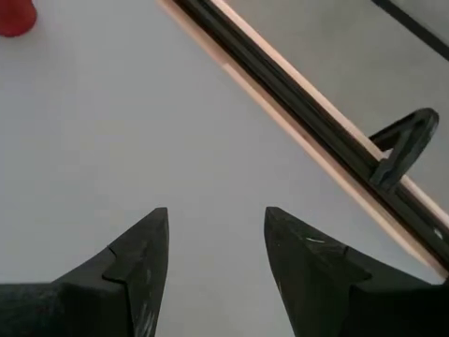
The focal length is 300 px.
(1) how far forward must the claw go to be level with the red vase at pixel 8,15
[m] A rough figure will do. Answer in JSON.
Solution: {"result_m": 0.23}
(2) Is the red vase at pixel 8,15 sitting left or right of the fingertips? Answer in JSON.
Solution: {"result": "left"}
